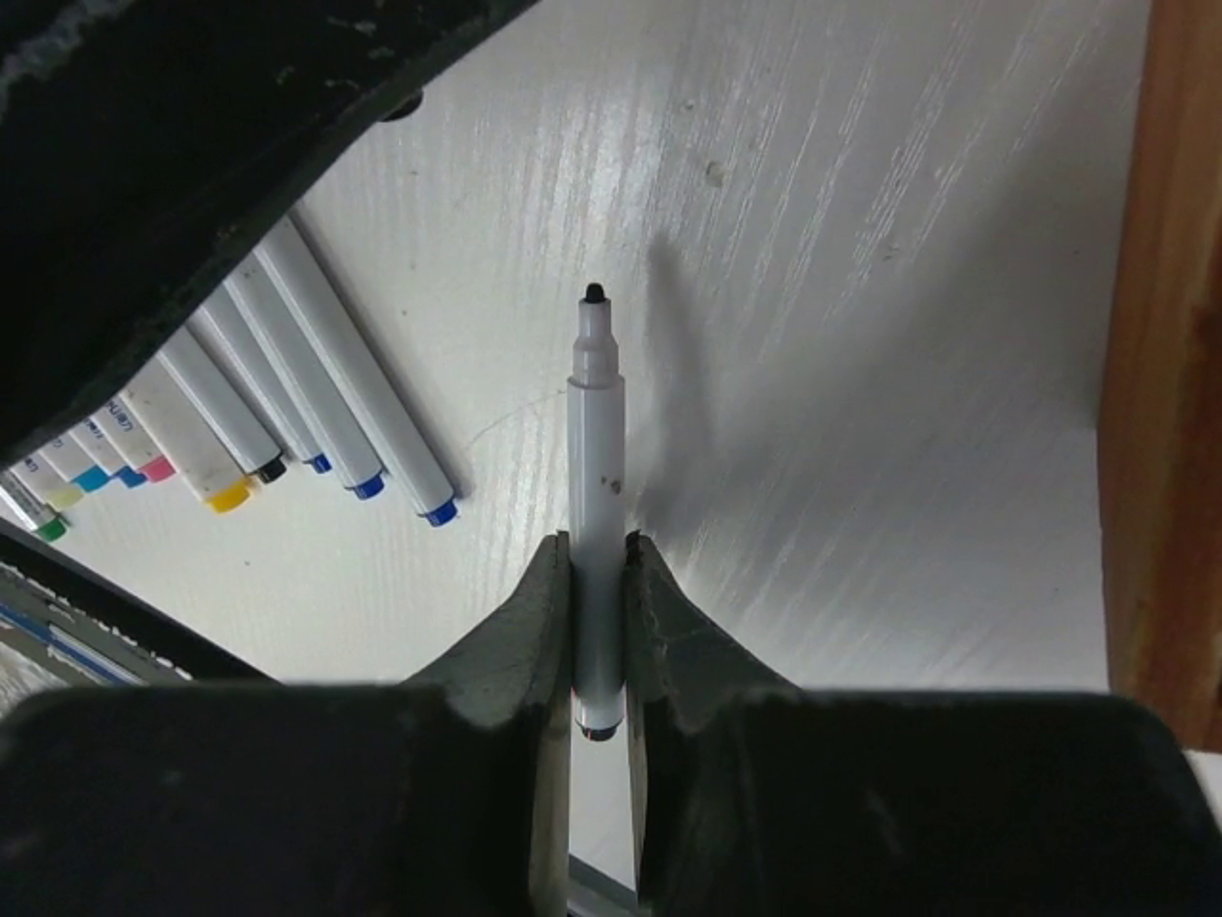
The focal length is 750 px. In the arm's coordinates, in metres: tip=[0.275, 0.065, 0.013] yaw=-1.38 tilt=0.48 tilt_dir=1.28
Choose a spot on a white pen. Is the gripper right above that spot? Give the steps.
White pen: at (596, 383)
Where the gripper would land: (614, 524)
Error right in the image ≈ 0.005 m, ignoring height (the point only appears left of the landing spot because of the viewpoint)
Error up in the image ≈ 0.045 m
Image right, in the arm's axes = (cos(yaw), sin(yaw)) = (cos(-1.38), sin(-1.38)) = (0.190, -0.982)
Image up, in the arm's axes = (-sin(yaw), cos(yaw)) = (0.982, 0.190)
Move = error right × image right + error up × image up = 0.005 × (0.190, -0.982) + 0.045 × (0.982, 0.190) = (0.045, 0.004) m
Goal = tip + move = (0.275, 0.065) + (0.045, 0.004) = (0.320, 0.069) m
Length of the move = √(0.045² + 0.004²) = 0.045 m
Lined up (within 0.02 m)? 0.045 ≥ 0.02, so no
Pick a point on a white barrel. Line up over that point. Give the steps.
White barrel: at (294, 362)
Where the gripper would land: (614, 524)
Error right in the image ≈ -0.073 m
Error up in the image ≈ 0.023 m
Image right, in the arm's axes = (cos(yaw), sin(yaw)) = (cos(-1.38), sin(-1.38)) = (0.190, -0.982)
Image up, in the arm's axes = (-sin(yaw), cos(yaw)) = (0.982, 0.190)
Move = error right × image right + error up × image up = -0.073 × (0.190, -0.982) + 0.023 × (0.982, 0.190) = (0.009, 0.076) m
Goal = tip + move = (0.275, 0.065) + (0.009, 0.076) = (0.284, 0.141) m
Length of the move = √(0.009² + 0.076²) = 0.077 m
Already lined up (within 0.02 m)? 0.077 ≥ 0.02, so no
